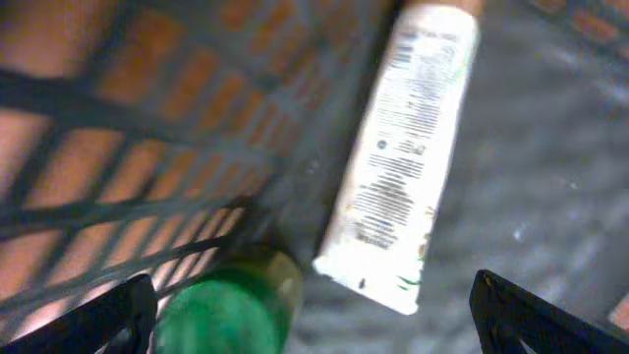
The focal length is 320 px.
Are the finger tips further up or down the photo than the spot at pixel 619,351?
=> The finger tips are further up in the photo.
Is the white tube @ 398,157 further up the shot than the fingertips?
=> Yes.
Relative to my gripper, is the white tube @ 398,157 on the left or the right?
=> Right.
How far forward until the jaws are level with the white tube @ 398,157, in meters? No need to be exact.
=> Close to 0.12 meters.
